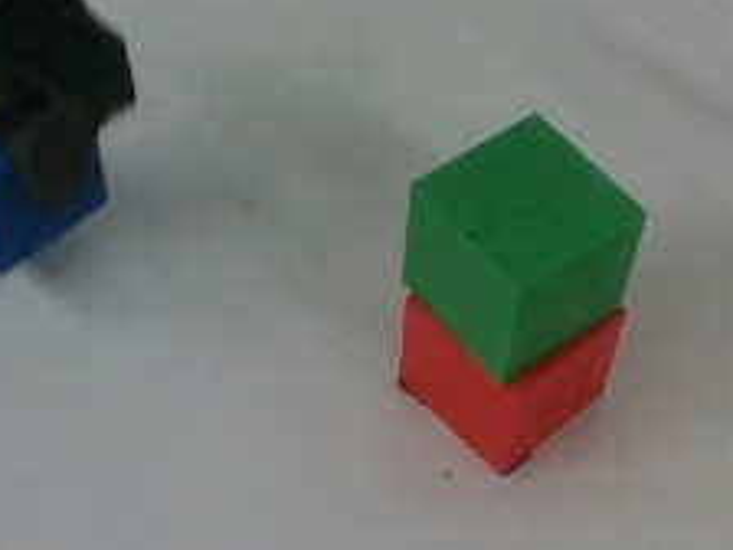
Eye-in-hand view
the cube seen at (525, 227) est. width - 6.5 cm
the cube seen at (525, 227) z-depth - 41.6 cm
